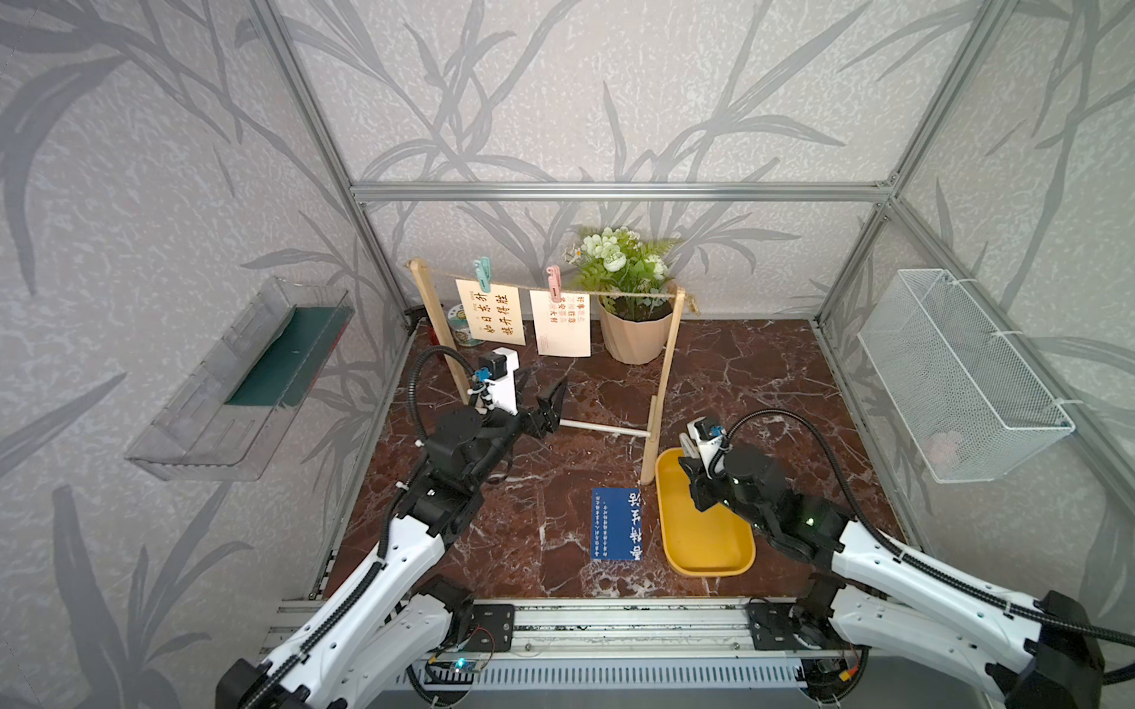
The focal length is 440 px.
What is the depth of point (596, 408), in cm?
104.5
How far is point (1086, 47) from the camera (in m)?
0.607
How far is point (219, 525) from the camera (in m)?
0.662
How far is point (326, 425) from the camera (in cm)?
91.0
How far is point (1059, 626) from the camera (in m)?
0.413
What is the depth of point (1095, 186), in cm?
59.7
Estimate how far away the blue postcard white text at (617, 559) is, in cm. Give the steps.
Edge pixels: (591, 559), (643, 559)
Real size ≈ 9.9 cm
Size in pixels = 643 - 591 = 52 px
Distance from the camera = focal length × real size / size in pixels = 440 × 9.9 / 52 = 83.8 cm
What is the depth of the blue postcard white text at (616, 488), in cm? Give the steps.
Edge pixels: (592, 487), (641, 488)
Real size ≈ 10.2 cm
Size in pixels = √((641 - 592)² + (488 - 487)²) = 49 px
Distance from the camera = focal length × real size / size in pixels = 440 × 10.2 / 49 = 91.6 cm
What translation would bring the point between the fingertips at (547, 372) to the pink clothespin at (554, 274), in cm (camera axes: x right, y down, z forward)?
1.8, -14.5, -7.2
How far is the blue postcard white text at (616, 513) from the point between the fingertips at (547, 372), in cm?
36.0
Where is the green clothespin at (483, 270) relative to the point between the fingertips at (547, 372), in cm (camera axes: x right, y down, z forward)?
-9.0, -15.4, -5.2
